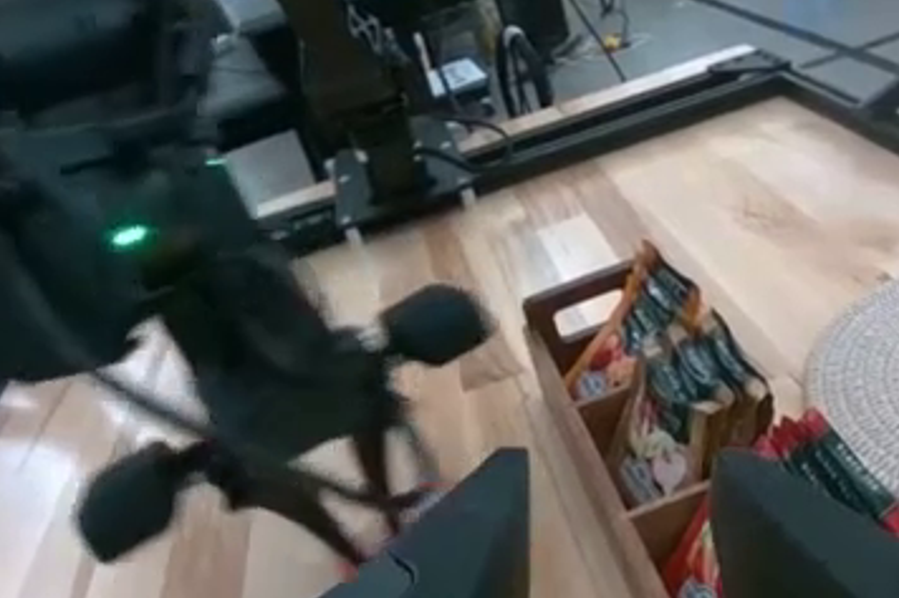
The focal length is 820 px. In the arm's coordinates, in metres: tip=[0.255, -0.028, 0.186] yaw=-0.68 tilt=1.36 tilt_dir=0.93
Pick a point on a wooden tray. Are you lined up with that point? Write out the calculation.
Wooden tray: pixel (645, 531)
Where the gripper would land if lowered vertically: below the picture
Offset right in the picture ≈ -0.005 m
Offset up in the picture ≈ 0.144 m
Picture right, in the arm's axes = (cos(yaw), sin(yaw)) = (cos(-0.68), sin(-0.68)) = (0.778, -0.629)
Picture up, in the arm's axes = (-sin(yaw), cos(yaw)) = (0.629, 0.778)
Move = offset right × picture right + offset up × picture up = -0.005 × (0.778, -0.629) + 0.144 × (0.629, 0.778) = (0.087, 0.115) m
New position = tip + move = (0.255, -0.028) + (0.087, 0.115) = (0.342, 0.087) m
Distance to move = √(0.087² + 0.115²) = 0.144 m
Lined up (within 0.02 m)? 0.144 ≥ 0.02, so no
